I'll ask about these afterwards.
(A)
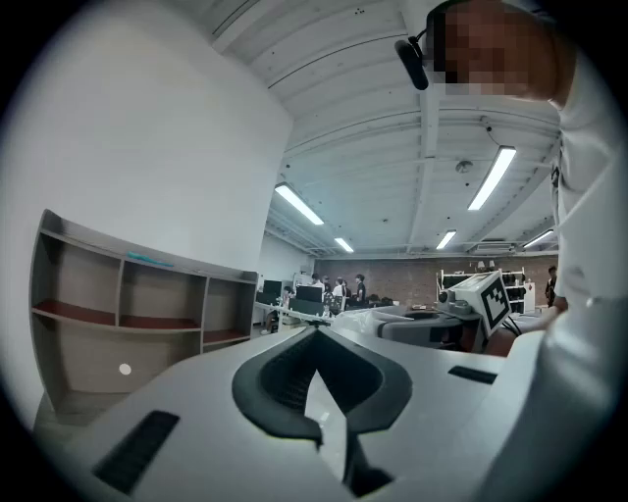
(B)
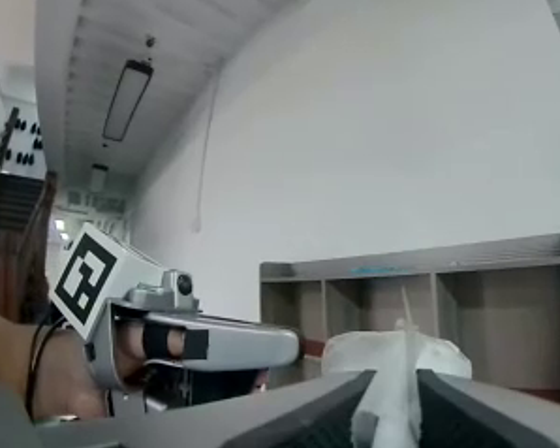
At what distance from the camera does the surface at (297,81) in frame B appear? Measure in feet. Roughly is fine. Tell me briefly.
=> Approximately 4 feet.
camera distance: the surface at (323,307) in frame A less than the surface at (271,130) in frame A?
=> Nope
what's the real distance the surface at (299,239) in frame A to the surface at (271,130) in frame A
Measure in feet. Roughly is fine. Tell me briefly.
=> ~12 feet
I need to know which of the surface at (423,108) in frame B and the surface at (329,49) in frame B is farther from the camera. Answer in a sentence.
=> The surface at (329,49) in frame B is farther.
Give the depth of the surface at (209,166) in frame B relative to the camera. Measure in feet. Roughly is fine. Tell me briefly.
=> Approximately 6 feet.
